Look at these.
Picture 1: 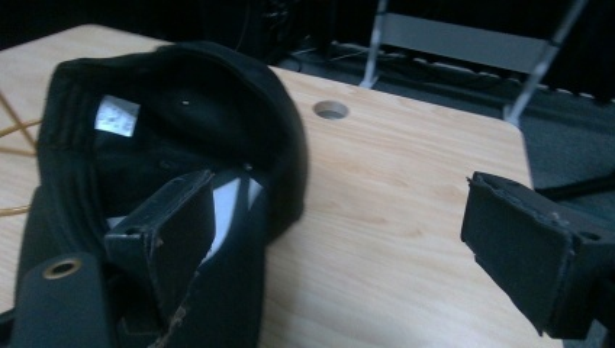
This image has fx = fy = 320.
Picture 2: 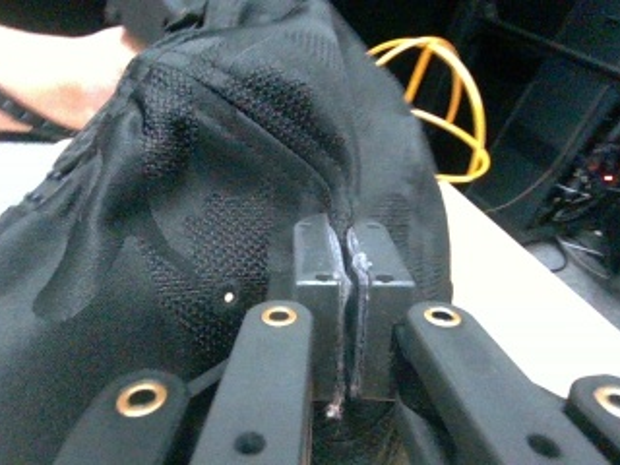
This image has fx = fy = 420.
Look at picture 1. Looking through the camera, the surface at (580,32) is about 1597 mm away.
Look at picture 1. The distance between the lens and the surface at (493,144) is 398 mm.
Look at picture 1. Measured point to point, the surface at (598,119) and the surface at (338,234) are 2015 mm apart.
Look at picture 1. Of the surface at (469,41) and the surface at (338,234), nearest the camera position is the surface at (338,234).
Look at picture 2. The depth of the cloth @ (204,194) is 110 mm.
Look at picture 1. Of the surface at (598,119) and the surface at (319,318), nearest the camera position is the surface at (319,318).
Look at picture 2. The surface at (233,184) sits 111 mm from the camera.
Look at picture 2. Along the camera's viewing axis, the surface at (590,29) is 1320 mm out.
